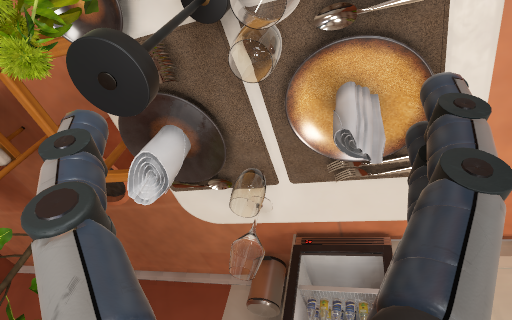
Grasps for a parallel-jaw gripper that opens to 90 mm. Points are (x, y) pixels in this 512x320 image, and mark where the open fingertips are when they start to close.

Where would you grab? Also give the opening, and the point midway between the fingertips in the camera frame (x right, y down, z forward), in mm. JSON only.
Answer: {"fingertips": [[232, 186], [266, 199]], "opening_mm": 85, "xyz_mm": [-15, 76, 731]}

